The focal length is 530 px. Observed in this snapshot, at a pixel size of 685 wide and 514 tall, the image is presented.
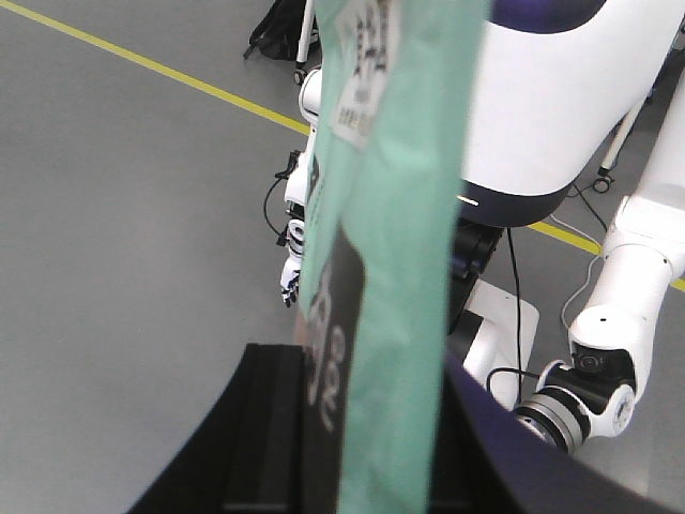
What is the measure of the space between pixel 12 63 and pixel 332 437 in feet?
8.994

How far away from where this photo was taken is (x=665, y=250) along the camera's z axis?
57.1 centimetres

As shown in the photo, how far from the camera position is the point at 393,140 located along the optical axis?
0.073 m

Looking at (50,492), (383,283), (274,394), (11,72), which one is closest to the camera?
(383,283)

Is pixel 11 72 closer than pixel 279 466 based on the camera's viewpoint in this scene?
No

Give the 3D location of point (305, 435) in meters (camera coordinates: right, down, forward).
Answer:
(-0.006, 0.033, 0.088)

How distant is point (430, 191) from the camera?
67 millimetres

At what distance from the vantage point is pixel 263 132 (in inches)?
83.67

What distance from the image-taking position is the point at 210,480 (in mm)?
76

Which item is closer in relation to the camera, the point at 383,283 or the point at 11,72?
the point at 383,283

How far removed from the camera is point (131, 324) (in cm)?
143.5

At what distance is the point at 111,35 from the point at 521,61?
2.512 metres

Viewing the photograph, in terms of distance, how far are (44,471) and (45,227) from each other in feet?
2.573

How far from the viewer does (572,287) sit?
165.0 cm

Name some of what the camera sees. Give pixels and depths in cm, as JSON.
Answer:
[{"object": "mint-green pouch", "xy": [407, 162], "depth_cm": 7.0}]

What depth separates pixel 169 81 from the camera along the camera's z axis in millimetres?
2316

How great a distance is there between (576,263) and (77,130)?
1849 mm

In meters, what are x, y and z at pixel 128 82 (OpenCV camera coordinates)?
(-0.914, -0.665, 2.276)
